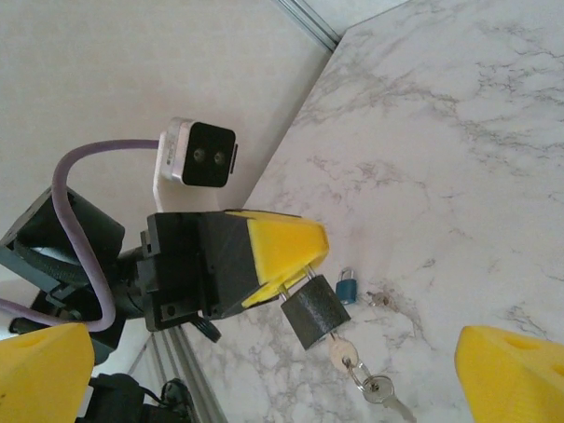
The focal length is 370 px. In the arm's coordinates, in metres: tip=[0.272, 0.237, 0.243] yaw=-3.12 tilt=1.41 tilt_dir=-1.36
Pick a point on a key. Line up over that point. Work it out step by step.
Key: at (343, 351)
Spot straight below the gripper: below the image
Gap right in the image ≈ -0.044 m
Gap up in the image ≈ 0.049 m
Image right, in the arm's axes = (cos(yaw), sin(yaw)) = (cos(-3.12), sin(-3.12)) = (-1.000, -0.022)
Image up, in the arm's axes = (-sin(yaw), cos(yaw)) = (0.022, -1.000)
Move = gap right × image right + gap up × image up = -0.044 × (-1.000, -0.022) + 0.049 × (0.022, -1.000) = (0.045, -0.048) m
New position = tip + move = (0.272, 0.237) + (0.045, -0.048) = (0.317, 0.189) m
Length of the move = √(0.045² + (-0.048)²) = 0.066 m
Lined up before the move (within 0.02 m)? 0.066 ≥ 0.02, so no
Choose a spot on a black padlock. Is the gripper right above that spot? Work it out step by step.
Black padlock: at (317, 314)
Spot straight below the gripper: below the image
Gap right in the image ≈ -0.045 m
Gap up in the image ≈ 0.064 m
Image right, in the arm's axes = (cos(yaw), sin(yaw)) = (cos(-3.12), sin(-3.12)) = (-1.000, -0.022)
Image up, in the arm's axes = (-sin(yaw), cos(yaw)) = (0.022, -1.000)
Move = gap right × image right + gap up × image up = -0.045 × (-1.000, -0.022) + 0.064 × (0.022, -1.000) = (0.046, -0.063) m
New position = tip + move = (0.272, 0.237) + (0.046, -0.063) = (0.318, 0.174) m
Length of the move = √(0.046² + (-0.063)²) = 0.078 m
Lined up (within 0.02 m)? 0.078 ≥ 0.02, so no
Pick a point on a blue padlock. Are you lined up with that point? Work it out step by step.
Blue padlock: at (346, 286)
Spot straight below the gripper: below the image
Gap right in the image ≈ -0.121 m
Gap up in the image ≈ 0.203 m
Image right, in the arm's axes = (cos(yaw), sin(yaw)) = (cos(-3.12), sin(-3.12)) = (-1.000, -0.022)
Image up, in the arm's axes = (-sin(yaw), cos(yaw)) = (0.022, -1.000)
Move = gap right × image right + gap up × image up = -0.121 × (-1.000, -0.022) + 0.203 × (0.022, -1.000) = (0.125, -0.200) m
New position = tip + move = (0.272, 0.237) + (0.125, -0.200) = (0.397, 0.037) m
Length of the move = √(0.125² + (-0.200)²) = 0.236 m
Lined up (within 0.02 m)? 0.236 ≥ 0.02, so no
